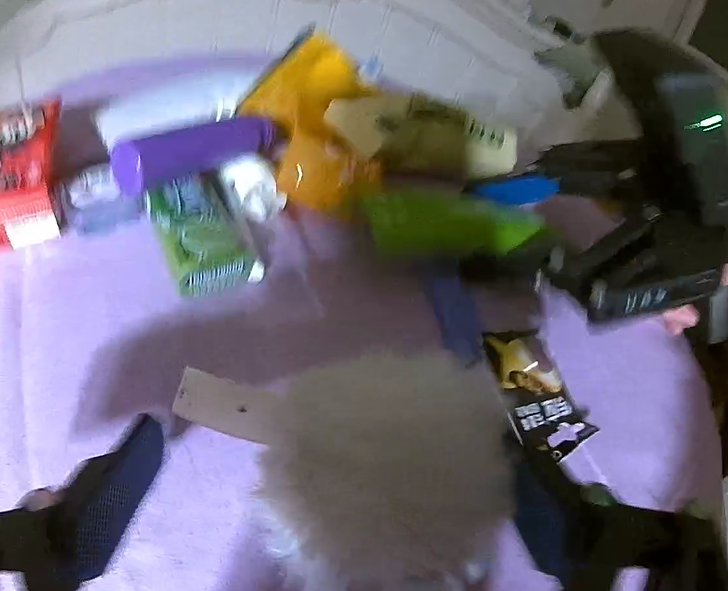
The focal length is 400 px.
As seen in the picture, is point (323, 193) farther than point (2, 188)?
Yes

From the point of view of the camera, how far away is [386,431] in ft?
0.441

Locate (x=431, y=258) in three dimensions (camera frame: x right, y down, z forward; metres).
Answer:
(0.033, -0.018, 0.197)

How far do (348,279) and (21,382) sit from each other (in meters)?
0.137

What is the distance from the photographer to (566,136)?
1.153 meters

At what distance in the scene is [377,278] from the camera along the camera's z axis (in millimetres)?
178

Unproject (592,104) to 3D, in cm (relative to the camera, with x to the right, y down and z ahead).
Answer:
(75.2, -60.8, 104.0)

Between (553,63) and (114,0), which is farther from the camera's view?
(553,63)

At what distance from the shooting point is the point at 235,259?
0.488 ft

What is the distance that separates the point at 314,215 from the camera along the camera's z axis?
191 mm

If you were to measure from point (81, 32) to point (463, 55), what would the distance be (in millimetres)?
956

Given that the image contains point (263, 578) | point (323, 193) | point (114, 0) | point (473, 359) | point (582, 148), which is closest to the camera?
point (263, 578)

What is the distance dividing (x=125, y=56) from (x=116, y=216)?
2.960ft

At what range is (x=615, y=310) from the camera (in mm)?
170

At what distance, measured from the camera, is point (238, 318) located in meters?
0.144

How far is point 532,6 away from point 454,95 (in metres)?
0.629

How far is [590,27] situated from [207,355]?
2.908 m

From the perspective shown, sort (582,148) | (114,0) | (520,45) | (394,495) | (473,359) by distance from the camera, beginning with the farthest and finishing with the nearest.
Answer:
1. (520,45)
2. (114,0)
3. (582,148)
4. (473,359)
5. (394,495)

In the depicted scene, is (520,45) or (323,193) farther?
(520,45)

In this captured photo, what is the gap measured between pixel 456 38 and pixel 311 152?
931 millimetres

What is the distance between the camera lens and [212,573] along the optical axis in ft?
0.294

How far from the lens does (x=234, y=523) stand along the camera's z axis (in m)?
0.101

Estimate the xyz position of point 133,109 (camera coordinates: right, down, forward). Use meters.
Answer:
(-0.141, -0.119, 0.203)
